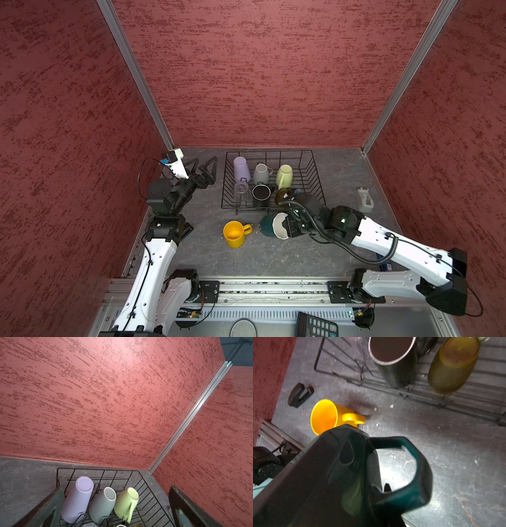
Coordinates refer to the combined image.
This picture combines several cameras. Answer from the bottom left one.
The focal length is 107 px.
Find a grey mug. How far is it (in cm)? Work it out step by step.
Location: (101, 506)
Edge pixels: (94, 498), (111, 511)
Size in pixels = sqrt((111 - 94)^2 + (511 - 498)^2) = 21 px
Actual size ≈ 7.7 cm
Depth = focal length * actual size / size in pixels = 107 * 7.7 / 21 = 39.2 cm
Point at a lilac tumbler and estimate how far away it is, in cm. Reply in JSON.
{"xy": [77, 501], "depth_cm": 32.6}
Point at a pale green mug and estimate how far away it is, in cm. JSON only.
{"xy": [124, 502], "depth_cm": 43.6}
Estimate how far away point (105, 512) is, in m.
0.38
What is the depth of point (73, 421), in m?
0.51
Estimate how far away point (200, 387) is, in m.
0.74
